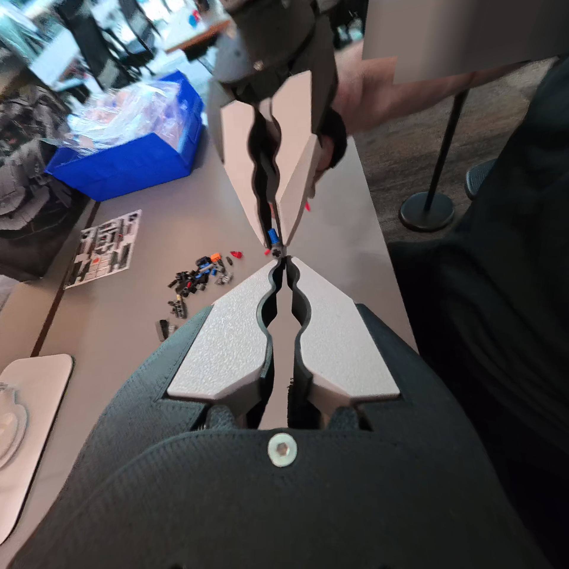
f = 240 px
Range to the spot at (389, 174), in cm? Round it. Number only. 137
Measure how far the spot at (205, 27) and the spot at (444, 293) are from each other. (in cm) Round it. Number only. 167
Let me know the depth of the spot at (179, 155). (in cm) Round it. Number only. 45
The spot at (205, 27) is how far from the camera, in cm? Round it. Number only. 119
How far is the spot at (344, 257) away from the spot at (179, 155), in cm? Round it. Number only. 37
